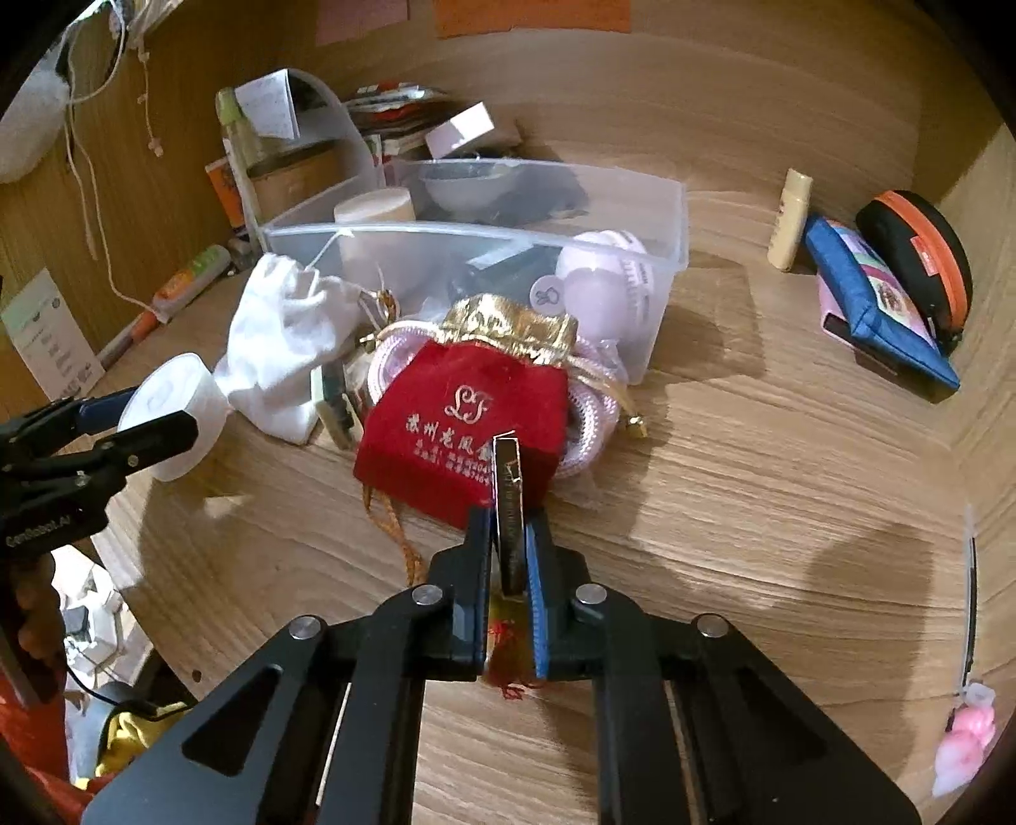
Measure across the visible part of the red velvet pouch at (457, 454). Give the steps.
Actual size ≈ 6.8 cm
Edge pixels: (431, 515), (501, 351)
Size in pixels = sqrt((501 - 431)^2 + (515 - 351)^2) = 178 px
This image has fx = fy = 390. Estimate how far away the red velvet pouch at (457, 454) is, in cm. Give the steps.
Distance = focal length * actual size / size in pixels = 390 * 6.8 / 178 = 14.9 cm
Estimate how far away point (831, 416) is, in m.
0.170
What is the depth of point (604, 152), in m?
0.320
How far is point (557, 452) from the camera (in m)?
0.136
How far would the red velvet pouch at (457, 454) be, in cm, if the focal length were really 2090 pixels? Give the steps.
Distance = focal length * actual size / size in pixels = 2090 * 6.8 / 178 = 79.8 cm
